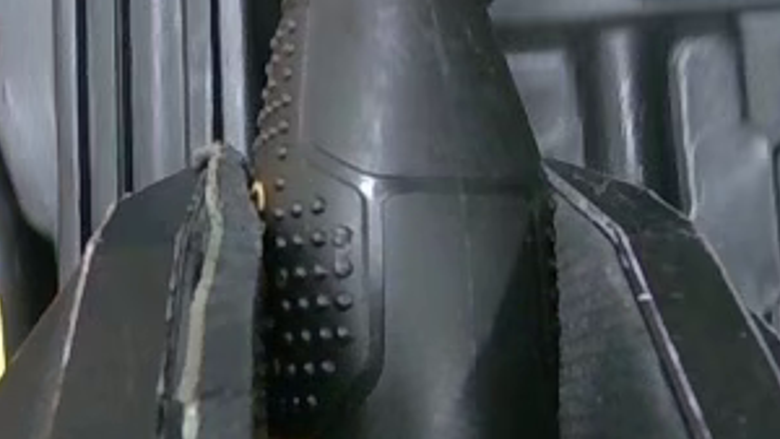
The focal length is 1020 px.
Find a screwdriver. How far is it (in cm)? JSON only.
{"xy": [412, 344], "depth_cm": 8.0}
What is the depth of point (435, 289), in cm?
8.1
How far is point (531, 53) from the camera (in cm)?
13.3
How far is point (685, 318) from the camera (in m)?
0.068
